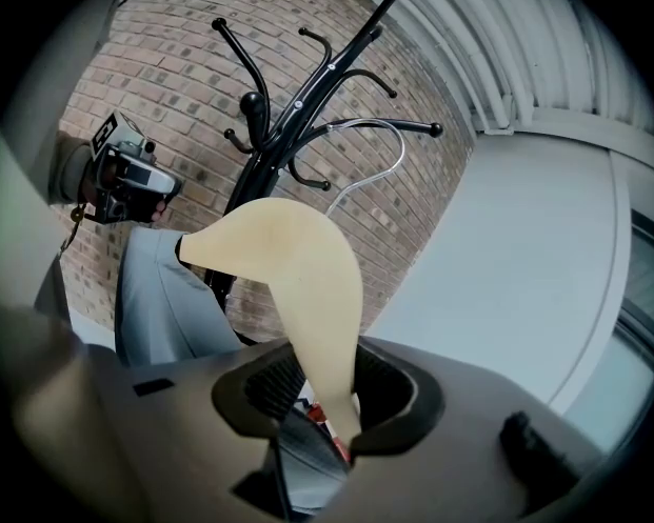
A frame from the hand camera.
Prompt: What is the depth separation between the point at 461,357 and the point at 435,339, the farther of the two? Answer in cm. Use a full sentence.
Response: The depth of the point at 435,339 minus the depth of the point at 461,357 comes out to 15.4cm.

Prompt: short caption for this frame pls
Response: Wrist view of coat rack by brick wall

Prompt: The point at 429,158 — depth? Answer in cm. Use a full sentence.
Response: In camera coordinates, the point at 429,158 has a depth of 72.4cm.

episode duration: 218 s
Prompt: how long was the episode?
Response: 218 s

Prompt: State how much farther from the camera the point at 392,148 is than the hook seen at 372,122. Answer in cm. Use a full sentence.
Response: The additional distance from the camera to the point at 392,148, beyond the hook seen at 372,122, is 45.6cm.

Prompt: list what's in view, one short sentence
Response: A black coat rack with a pale hanger on it, a brick wall, a white wall, a curved cream-colored piece, a hand-held device and the gripper's black jaws.

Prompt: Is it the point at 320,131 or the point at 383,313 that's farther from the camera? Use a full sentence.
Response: Of the point at 320,131 and the point at 383,313, the one sitting further away is the point at 383,313.

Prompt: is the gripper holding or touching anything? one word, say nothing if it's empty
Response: Hanger

